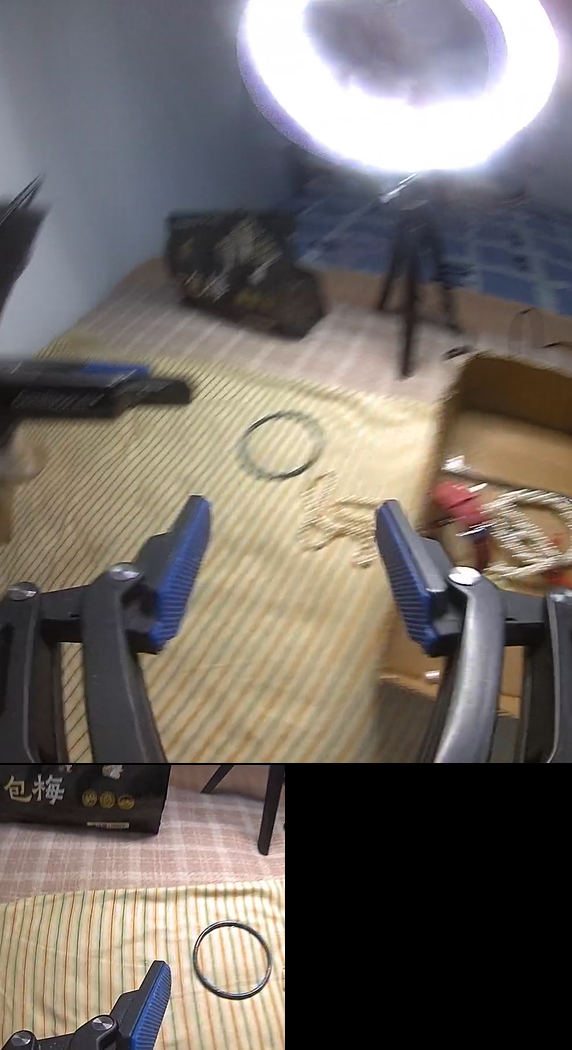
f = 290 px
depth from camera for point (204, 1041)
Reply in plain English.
The scene depth at point (204, 1041) is 195 millimeters.
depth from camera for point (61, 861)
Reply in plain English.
The scene depth at point (61, 861) is 285 millimeters.
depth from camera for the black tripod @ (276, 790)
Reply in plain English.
The scene depth at the black tripod @ (276, 790) is 272 millimeters.
